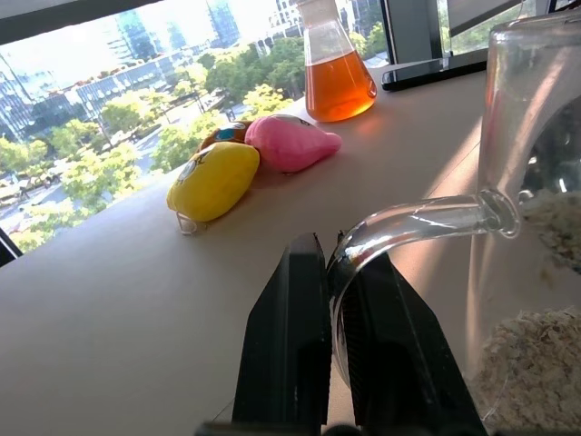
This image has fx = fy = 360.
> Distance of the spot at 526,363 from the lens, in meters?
I'd say 0.121 m.
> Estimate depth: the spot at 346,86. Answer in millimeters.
About 471 mm.
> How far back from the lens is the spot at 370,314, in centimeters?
It's about 6.7 cm away.
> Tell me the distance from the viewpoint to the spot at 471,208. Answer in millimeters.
About 81 mm.
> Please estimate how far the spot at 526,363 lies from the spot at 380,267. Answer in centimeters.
Best guess: 8.4 cm.
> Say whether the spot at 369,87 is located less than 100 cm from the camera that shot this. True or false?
True.
